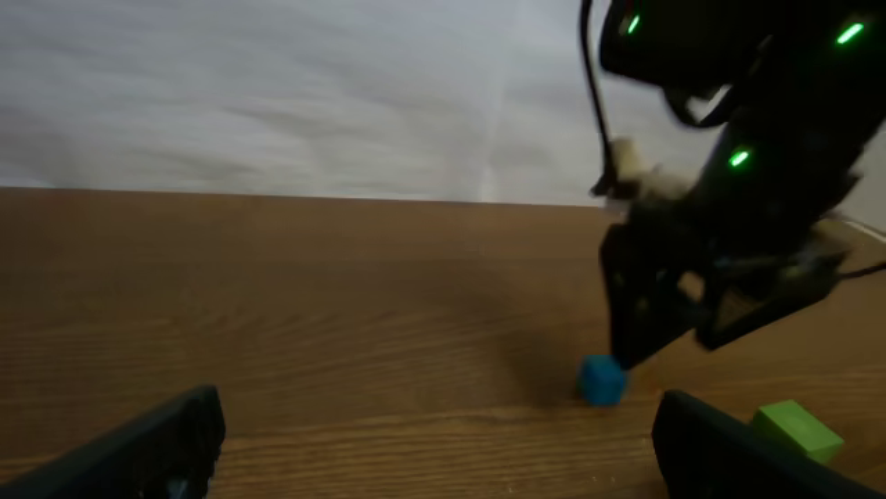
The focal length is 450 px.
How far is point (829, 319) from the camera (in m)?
0.524
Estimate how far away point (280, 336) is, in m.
0.375
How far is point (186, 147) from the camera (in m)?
0.556
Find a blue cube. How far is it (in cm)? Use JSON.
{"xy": [601, 380], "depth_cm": 35.0}
